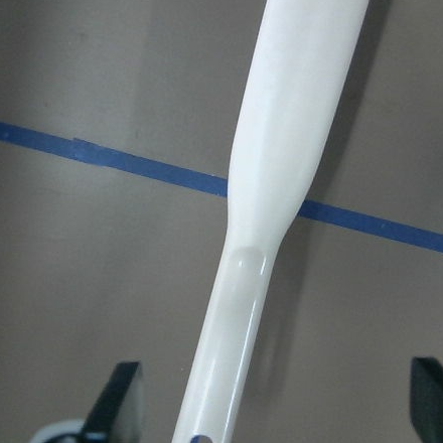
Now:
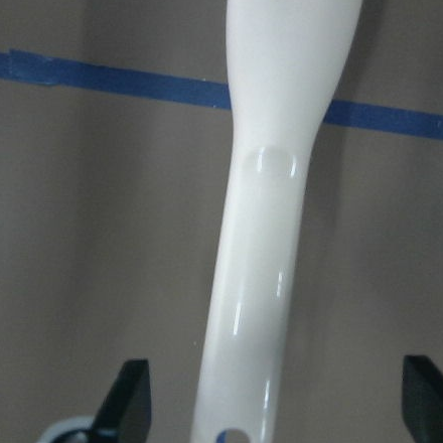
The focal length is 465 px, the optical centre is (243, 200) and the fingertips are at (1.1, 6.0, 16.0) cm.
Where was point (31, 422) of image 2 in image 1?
[30, 421]
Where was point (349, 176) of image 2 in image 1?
[313, 256]
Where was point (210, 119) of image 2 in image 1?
[214, 203]
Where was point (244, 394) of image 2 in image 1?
[213, 411]
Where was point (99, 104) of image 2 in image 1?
[133, 183]
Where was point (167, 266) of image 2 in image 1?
[169, 309]
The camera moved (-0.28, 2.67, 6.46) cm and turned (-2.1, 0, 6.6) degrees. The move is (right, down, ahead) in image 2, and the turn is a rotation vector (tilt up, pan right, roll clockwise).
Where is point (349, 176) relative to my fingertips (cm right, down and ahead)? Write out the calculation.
Same point in image 1: (313, 256)
Lens distortion: small
With the camera's turn undone = (313, 256) rotated by (2.1, 0, -6.6) degrees = (318, 230)
Disparity in y = 230 - 176 = 54 px
Pixels from centre = 230 - 200 = 30 px
Depth = (focal length * move down - pixels from centre * move ahead) / disparity = (465 * 2.67 - 30 * 6.46) / 54 = (1241.55 - 193.8) / 54 = 1047.75 / 54 = 19.4 cm
Right of the camera = (x - centre x) * depth / focal length = (349 - 243) * 19.4 / 465 = 4.4 cm
Down from the camera = (y - centre y) * depth / focal length = (176 - 200) * 19.4 / 465 = -1.0 cm
Offset = (right, down, depth) - fingertips = (4.4, -1.0, 19.4) - (1.1, 6.0, 16.0) = (3.3, -7.0, 3.4) cm
Between the fingers? no
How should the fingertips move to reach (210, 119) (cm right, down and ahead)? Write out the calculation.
Same point in image 1: (214, 203)
Lens distortion: small
With the camera's turn undone = (214, 203) rotated by (2.1, 0, -6.6) degrees = (214, 189)
Disparity in y = 189 - 119 = 70 px
Pixels from centre = 189 - 200 = -11 px
Depth = (focal length * move down - pixels from centre * move ahead) / disparity = (465 * 2.67 - (-11) * 6.46) / 70 = (1241.55 - (-71.06)) / 70 = 1312.61 / 70 = 18.8 cm
Right of the camera = (x - centre x) * depth / focal length = (210 - 243) * 18.8 / 465 = -1.3 cm
Down from the camera = (y - centre y) * depth / focal length = (119 - 200) * 18.8 / 465 = -3.3 cm
Offset = (right, down, depth) - fingertips = (-1.3, -3.3, 18.8) - (1.1, 6.0, 16.0) = (-2.4, -9.3, 2.8) cm
Between the fingers? no
